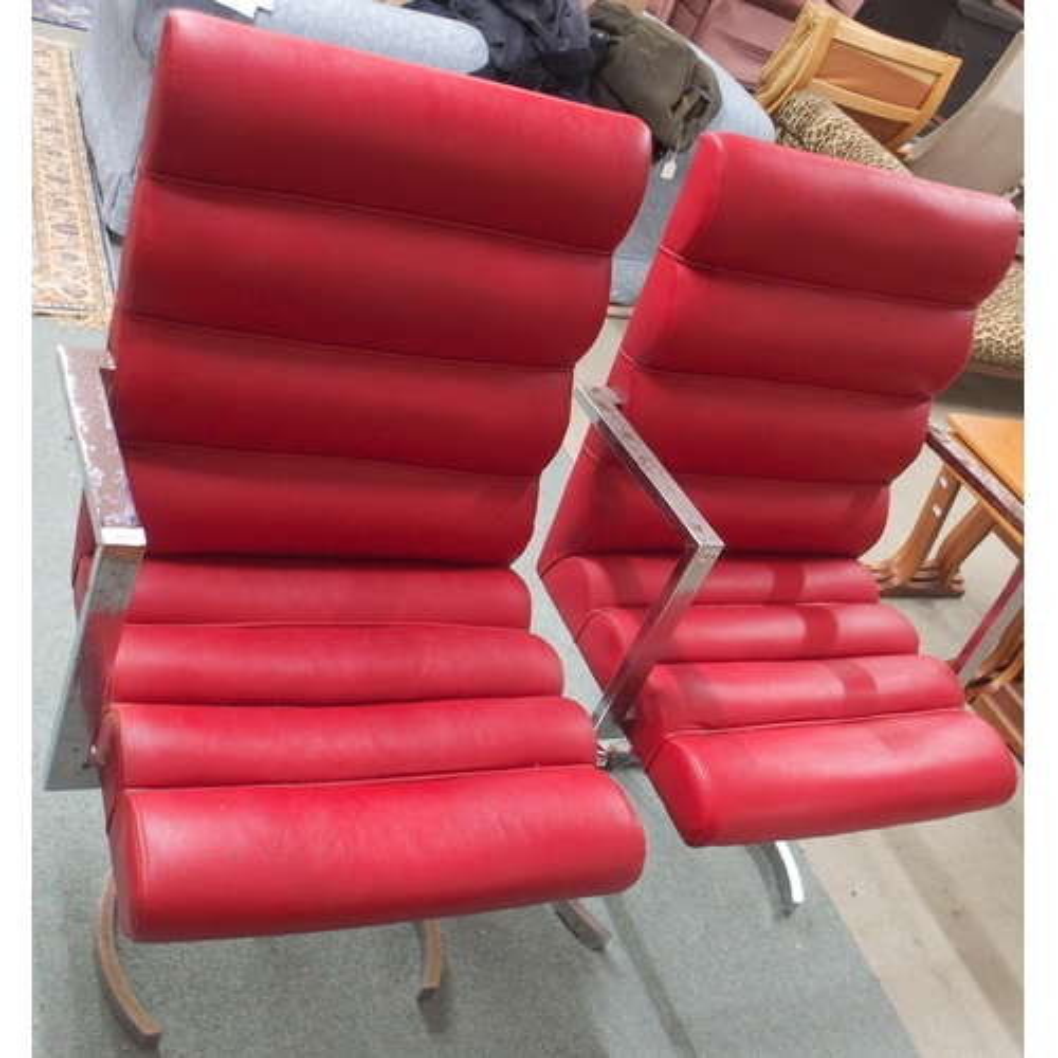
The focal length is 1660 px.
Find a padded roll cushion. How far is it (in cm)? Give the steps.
Position in the image: (365, 851)
Edges: (115, 872), (640, 830)
Size in the image = √((640 − 115)² + (872 − 830)²) = 527 px
Real size ≈ 52.1 cm
Distance from the camera = focal length × real size / size in the image = 1660 × 52.1 / 527 = 164.1 cm
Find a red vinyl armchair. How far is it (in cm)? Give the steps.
Position in the image: (335, 502)
Edges: (309, 925), (360, 62)
Size in the image = √((360 − 309)² + (925 − 62)²) = 865 px
Real size ≈ 94.2 cm
Distance from the camera = focal length × real size / size in the image = 1660 × 94.2 / 865 = 180.8 cm
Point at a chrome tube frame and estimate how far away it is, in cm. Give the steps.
Position in the image: (104, 568)
Edges: (83, 788), (104, 352)
Size in the image = √((104 − 83)² + (788 − 352)²) = 437 px
Real size ≈ 43.3 cm
Distance from the camera = focal length × real size / size in the image = 1660 × 43.3 / 437 = 164.5 cm
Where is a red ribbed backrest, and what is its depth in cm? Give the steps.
Position in the image: (356, 299)
Edges: (250, 553), (445, 75)
Size in the image = √((445 − 250)² + (553 − 75)²) = 516 px
Real size ≈ 57.4 cm
Distance from the camera = focal length × real size / size in the image = 1660 × 57.4 / 516 = 184.7 cm
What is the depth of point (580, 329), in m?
1.976
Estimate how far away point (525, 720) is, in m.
1.861
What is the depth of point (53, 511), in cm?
243.2
